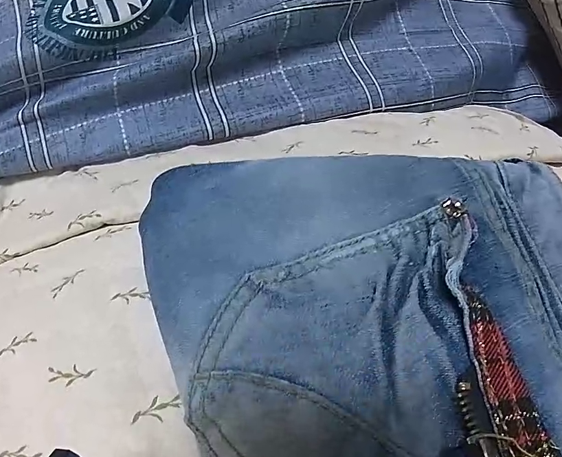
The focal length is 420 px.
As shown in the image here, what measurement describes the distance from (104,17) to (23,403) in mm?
321

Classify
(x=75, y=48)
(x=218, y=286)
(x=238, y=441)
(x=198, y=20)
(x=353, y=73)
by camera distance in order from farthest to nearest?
(x=353, y=73), (x=198, y=20), (x=75, y=48), (x=218, y=286), (x=238, y=441)

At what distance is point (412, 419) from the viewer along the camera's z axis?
0.355 feet

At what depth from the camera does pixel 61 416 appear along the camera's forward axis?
15.5 centimetres

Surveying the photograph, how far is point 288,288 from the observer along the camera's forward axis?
6.03 inches

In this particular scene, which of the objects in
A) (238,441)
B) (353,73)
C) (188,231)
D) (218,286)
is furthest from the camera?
(353,73)

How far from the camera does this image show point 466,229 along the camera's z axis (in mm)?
165

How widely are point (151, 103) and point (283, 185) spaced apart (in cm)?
23.0

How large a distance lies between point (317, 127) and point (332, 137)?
25 mm

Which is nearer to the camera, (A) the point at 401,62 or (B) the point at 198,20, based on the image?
(B) the point at 198,20

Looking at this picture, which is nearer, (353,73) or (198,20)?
(198,20)

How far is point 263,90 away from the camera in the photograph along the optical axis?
39.1 centimetres

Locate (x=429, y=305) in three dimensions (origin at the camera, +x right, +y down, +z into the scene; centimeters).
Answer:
(5.2, 2.5, 13.8)

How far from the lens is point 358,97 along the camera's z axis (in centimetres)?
40.4

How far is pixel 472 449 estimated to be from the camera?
0.090m

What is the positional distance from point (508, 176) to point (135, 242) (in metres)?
0.226

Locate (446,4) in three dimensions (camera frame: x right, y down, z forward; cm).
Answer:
(20.6, -29.6, 45.3)

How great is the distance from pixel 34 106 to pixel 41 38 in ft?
0.207

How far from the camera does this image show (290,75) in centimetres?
40.1

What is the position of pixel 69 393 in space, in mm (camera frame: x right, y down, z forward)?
(-98, 71, 165)

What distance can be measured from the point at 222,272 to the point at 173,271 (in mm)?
22

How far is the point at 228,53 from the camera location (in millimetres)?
366

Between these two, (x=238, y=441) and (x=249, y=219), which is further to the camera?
(x=249, y=219)
